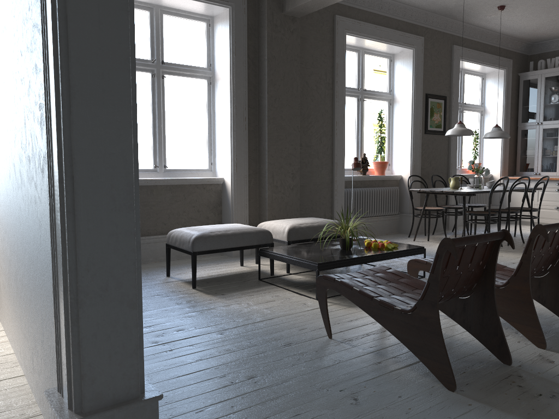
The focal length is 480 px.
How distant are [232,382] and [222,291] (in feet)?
5.78

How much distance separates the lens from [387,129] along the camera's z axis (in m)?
7.55

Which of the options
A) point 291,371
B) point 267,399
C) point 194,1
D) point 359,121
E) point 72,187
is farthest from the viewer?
point 359,121

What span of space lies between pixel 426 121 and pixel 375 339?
17.2ft

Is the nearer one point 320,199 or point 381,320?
point 381,320

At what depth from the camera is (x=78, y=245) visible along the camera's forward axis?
139 centimetres

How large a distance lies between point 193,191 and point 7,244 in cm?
284

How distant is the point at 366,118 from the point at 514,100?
3960 millimetres

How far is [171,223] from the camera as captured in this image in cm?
531

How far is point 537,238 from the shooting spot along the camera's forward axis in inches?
113

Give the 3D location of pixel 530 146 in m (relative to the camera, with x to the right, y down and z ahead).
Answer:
(4.21, -1.15, 8.85)

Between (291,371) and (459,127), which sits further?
(459,127)

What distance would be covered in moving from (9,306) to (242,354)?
54.2 inches

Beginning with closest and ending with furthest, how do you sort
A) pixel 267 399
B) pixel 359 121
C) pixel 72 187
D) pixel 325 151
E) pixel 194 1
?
pixel 72 187 → pixel 267 399 → pixel 194 1 → pixel 325 151 → pixel 359 121

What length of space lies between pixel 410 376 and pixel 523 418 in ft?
1.82

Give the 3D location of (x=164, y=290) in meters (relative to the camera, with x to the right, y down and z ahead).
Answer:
(-1.13, 0.68, 4.04)

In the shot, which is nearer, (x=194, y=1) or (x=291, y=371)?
(x=291, y=371)

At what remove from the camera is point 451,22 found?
7.52 metres

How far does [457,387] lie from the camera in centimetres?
228

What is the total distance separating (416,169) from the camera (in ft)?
24.2

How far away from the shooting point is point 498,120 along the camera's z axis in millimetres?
8828

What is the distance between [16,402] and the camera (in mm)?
2124

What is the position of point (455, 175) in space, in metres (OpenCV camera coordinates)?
(2.48, -0.54, 7.75)
